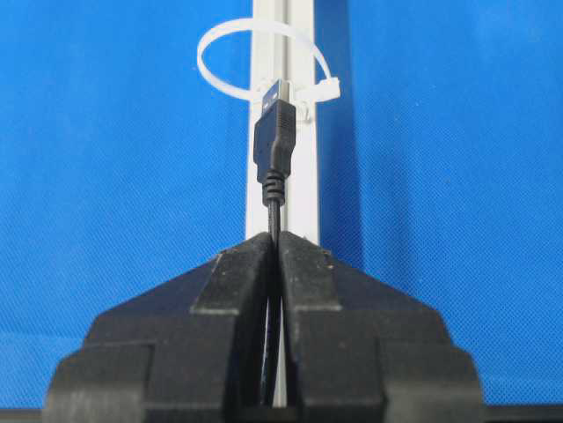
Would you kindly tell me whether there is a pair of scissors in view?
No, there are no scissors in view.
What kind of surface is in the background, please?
A blue, textured, fabric-like surface
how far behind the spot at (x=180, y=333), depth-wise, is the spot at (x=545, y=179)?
18.2 cm
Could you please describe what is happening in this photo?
A dark gripper reaches in from the bottom of the view, with a black USB cable between its fingers and the metal plug pointing away. A long white bar or channel runs along the middle, with a white zip tie looped around it. Everything is set against a blue, fabric-like surface.
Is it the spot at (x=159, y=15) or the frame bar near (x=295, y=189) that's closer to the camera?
The frame bar near (x=295, y=189)
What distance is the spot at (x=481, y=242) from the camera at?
25.5 cm
